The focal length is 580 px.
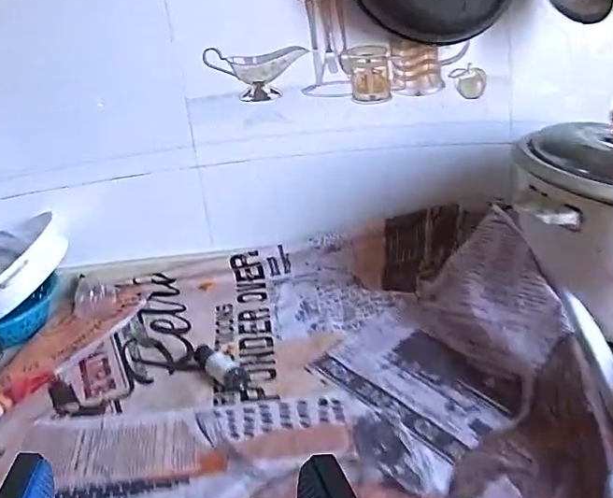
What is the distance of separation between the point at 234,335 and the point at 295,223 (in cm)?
19.1

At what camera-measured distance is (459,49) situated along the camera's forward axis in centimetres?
69.3

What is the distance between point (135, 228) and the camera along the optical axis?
0.77 m

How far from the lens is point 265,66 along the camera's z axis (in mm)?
693

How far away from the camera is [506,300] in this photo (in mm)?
578

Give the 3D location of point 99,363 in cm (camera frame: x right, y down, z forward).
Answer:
(-24.1, 13.4, 62.6)

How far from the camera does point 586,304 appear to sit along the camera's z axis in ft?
1.74

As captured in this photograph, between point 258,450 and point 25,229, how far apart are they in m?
0.46

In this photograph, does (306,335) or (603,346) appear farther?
(306,335)

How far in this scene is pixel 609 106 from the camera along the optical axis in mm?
727

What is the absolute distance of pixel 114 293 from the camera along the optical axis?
29.59 inches

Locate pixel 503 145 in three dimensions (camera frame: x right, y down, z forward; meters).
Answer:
(0.274, -0.145, 0.747)

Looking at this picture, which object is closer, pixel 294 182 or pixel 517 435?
pixel 517 435

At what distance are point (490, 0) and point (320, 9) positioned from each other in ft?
0.69

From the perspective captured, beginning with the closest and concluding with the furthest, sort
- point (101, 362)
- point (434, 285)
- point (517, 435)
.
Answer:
1. point (517, 435)
2. point (101, 362)
3. point (434, 285)

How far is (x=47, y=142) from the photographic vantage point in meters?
0.70

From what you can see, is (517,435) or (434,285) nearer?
(517,435)

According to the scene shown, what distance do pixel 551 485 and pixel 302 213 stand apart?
1.560 feet

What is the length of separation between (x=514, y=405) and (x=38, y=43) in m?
0.69

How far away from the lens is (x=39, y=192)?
0.73 metres

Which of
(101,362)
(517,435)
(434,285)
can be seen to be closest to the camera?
(517,435)

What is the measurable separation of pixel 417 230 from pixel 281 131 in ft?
0.74

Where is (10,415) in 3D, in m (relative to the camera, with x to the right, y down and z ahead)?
(-0.317, 0.179, 0.539)
